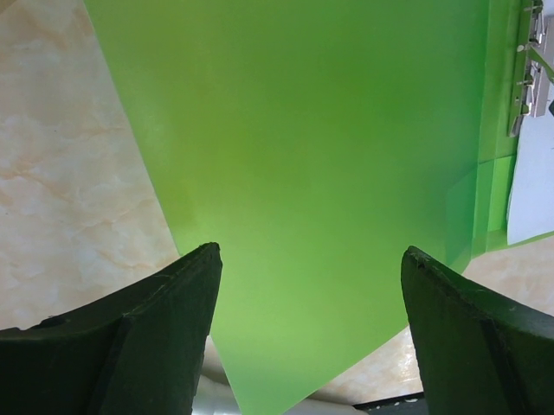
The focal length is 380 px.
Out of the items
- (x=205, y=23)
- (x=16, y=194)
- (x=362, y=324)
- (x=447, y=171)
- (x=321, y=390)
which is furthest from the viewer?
(x=321, y=390)

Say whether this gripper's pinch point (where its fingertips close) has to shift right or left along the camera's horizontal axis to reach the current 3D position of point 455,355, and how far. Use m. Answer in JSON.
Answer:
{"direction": "right", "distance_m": 0.032}

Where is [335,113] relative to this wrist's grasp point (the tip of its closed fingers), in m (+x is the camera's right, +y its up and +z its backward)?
(0.027, 0.082, -0.098)

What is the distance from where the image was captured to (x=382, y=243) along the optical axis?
0.303 metres

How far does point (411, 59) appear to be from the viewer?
0.240 m

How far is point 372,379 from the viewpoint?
37.6 centimetres

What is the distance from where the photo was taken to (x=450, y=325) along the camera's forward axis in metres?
0.093

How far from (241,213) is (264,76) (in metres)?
0.092

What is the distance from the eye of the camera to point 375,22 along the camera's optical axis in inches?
8.86

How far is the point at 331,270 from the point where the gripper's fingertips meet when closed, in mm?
162

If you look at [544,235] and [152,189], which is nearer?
[152,189]

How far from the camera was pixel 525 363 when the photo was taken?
0.195 ft

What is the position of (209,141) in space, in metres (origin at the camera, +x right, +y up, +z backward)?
(-0.041, 0.041, -0.237)

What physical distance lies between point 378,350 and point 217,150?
0.253 metres

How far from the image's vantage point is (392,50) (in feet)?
0.771

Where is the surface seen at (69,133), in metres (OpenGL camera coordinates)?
(-0.117, 0.042, -0.220)

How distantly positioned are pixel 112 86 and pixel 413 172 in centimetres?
21.0

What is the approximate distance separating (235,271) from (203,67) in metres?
0.143

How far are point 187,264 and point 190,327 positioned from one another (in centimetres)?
1.9

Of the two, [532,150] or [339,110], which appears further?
[532,150]

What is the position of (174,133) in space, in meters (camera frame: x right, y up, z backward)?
(-0.061, 0.044, -0.229)

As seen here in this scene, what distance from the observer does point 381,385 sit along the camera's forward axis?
0.384 metres

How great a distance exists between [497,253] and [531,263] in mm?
50

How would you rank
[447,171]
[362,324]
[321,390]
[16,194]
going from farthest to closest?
[321,390] → [362,324] → [447,171] → [16,194]

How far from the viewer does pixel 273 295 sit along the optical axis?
0.987ft

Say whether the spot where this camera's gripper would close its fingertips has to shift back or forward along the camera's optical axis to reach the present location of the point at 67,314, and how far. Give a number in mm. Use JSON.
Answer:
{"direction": "back", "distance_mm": 63}

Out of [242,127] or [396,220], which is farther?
[396,220]
